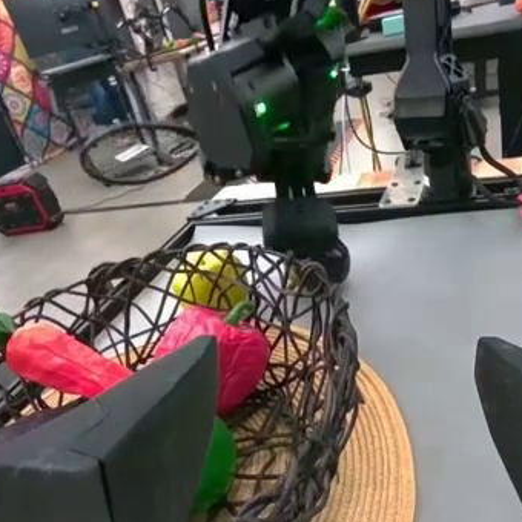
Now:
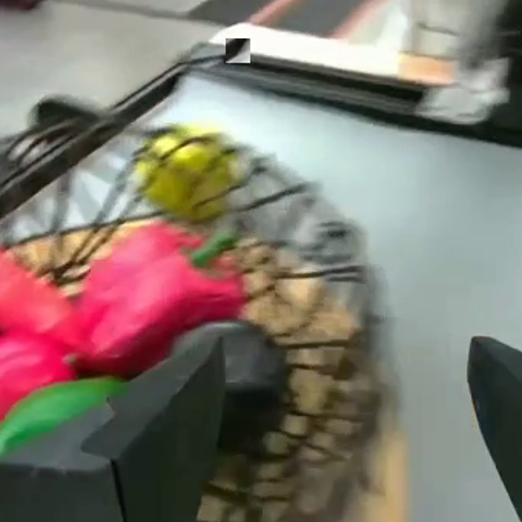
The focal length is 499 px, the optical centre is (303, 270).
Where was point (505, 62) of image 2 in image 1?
[424, 157]
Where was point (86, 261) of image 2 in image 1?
[150, 355]
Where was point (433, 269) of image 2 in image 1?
[405, 305]
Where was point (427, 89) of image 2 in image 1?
[384, 190]
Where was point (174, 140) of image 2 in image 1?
[197, 254]
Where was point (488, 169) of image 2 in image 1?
[435, 231]
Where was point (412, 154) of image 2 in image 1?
[375, 236]
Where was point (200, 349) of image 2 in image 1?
on the gripper
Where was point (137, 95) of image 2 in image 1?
[162, 250]
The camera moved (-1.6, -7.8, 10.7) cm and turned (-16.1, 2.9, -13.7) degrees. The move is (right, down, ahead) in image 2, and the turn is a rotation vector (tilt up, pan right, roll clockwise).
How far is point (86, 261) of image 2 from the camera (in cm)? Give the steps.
Same point in image 1: (150, 355)
Lens distortion: small
Without the rotation = (150, 355) rotated by (16.1, -2.9, 13.7) degrees = (122, 173)
Disparity in y = 173 - 261 = -88 px
Pixels from centre = 173 - 270 = -97 px
Depth = (focal length * move down - pixels from centre * move ahead) / disparity = (499 * (-7.8) - (-97) * 10.7) / (-88) = (-3892.2 - (-1037.9)) / (-88) = -2854.3 / (-88) = 32.4 cm
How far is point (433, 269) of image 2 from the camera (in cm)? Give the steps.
Same point in image 1: (405, 305)
Lens distortion: small
Without the rotation = (405, 305) rotated by (16.1, -2.9, 13.7) degrees = (386, 185)
Disparity in y = 185 - 269 = -84 px
Pixels from centre = 185 - 270 = -85 px
Depth = (focal length * move down - pixels from centre * move ahead) / disparity = (499 * (-7.8) - (-85) * 10.7) / (-84) = (-3892.2 - (-909.5)) / (-84) = -2982.7 / (-84) = 35.5 cm
